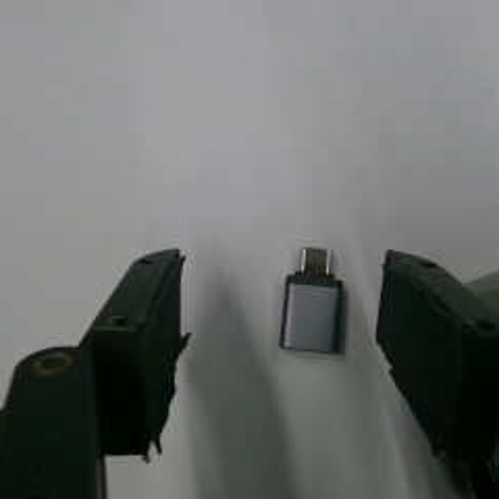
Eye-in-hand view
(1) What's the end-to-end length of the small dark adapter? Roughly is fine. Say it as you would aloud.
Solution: Twenty-five millimetres.
